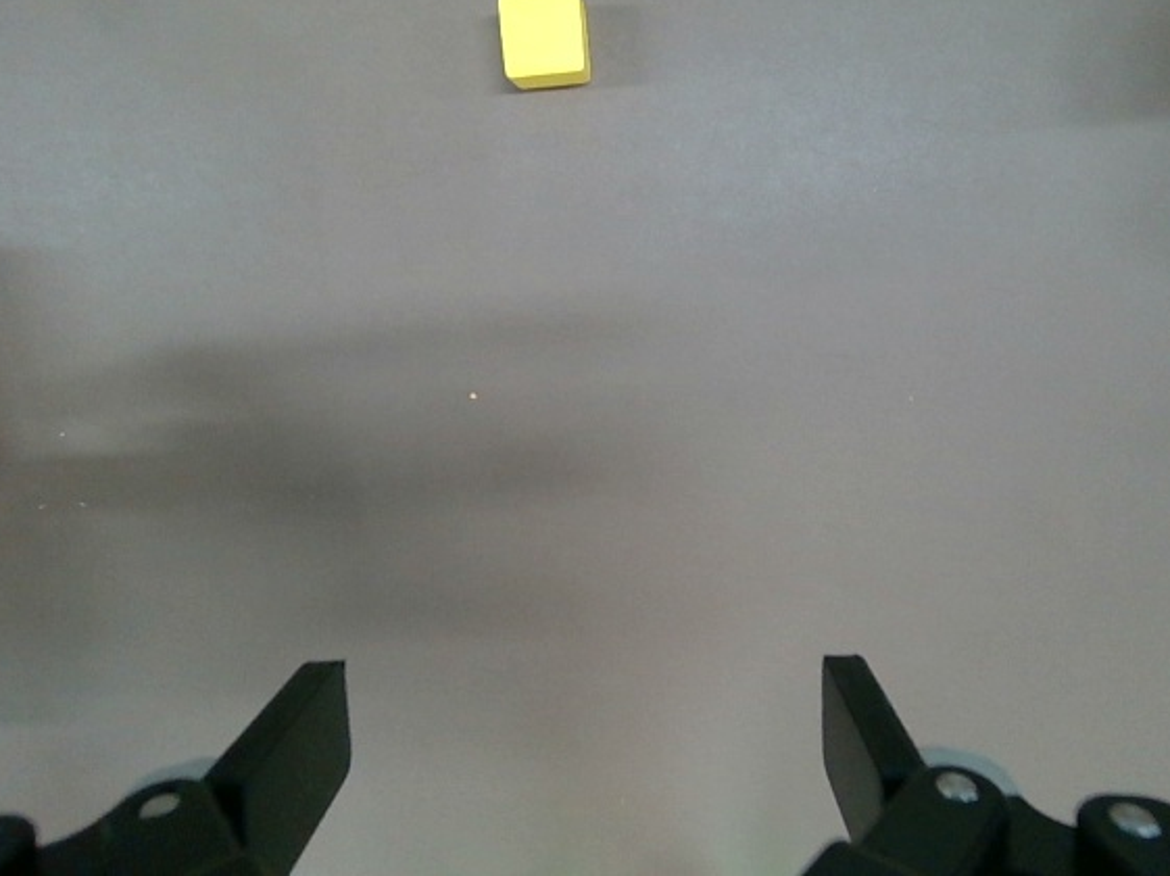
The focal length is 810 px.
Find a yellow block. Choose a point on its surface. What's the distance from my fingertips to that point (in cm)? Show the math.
Where the fingertips would meet: pixel (586, 672), depth: about 16.4 cm
Yellow block: pixel (545, 34), depth: about 48.7 cm
Forward = object depth - fingertip depth = 48.7 - 16.4 = 32.3 cm
Right of the fingertips: about -4.6 cm
Down from the fingertips: about -26.8 cm
Total distance = sqrt(forward^2 + right^2 + down^2) = sqrt(32.3^2 + (-4.6)^2 + (-26.8)^2) = 42.2 cm
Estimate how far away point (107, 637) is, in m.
0.631
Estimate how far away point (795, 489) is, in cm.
58.7
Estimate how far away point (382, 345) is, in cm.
57.9
